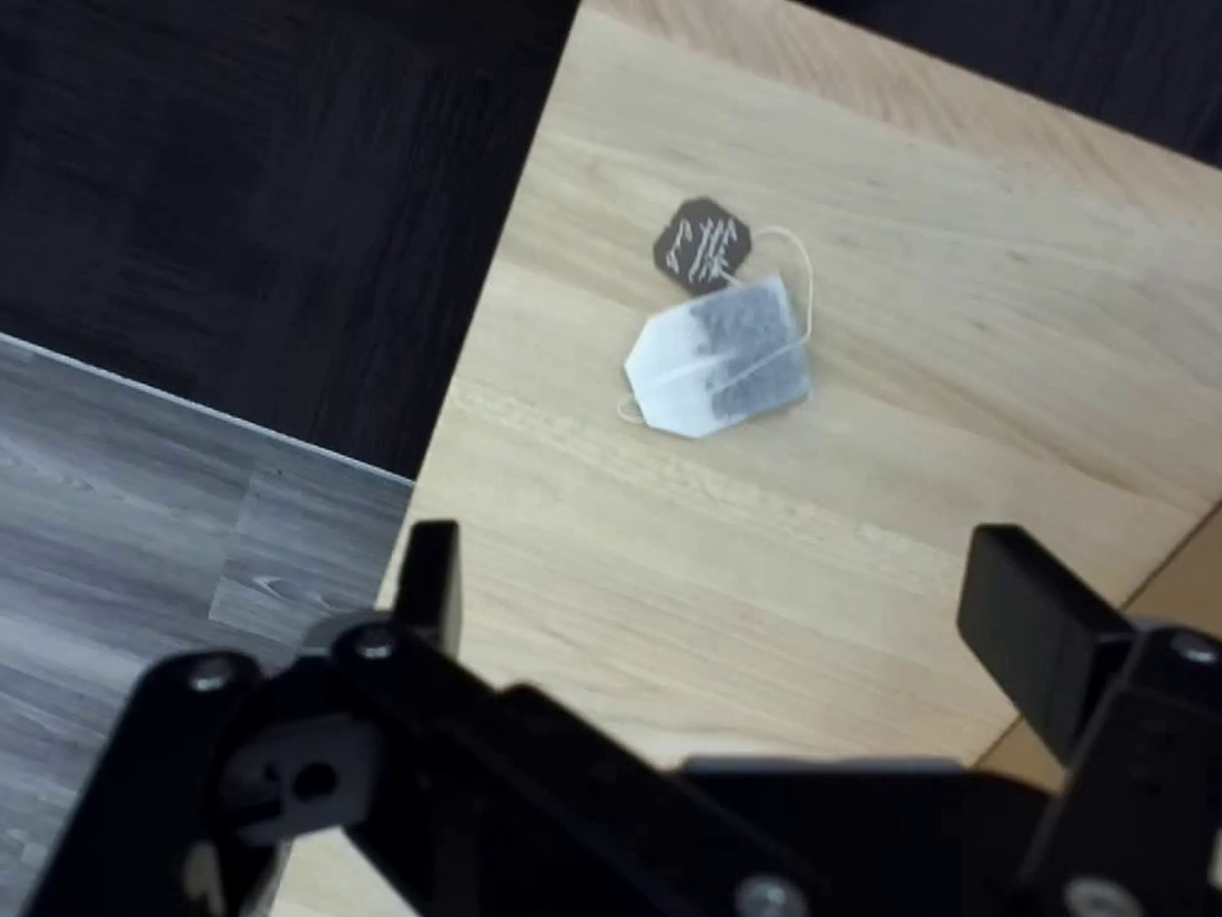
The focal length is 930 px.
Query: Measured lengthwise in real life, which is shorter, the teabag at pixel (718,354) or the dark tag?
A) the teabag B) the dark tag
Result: B)
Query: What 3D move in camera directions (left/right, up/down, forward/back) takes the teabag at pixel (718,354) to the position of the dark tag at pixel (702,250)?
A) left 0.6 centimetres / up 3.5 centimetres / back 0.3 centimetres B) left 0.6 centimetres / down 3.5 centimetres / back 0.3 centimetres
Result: A)
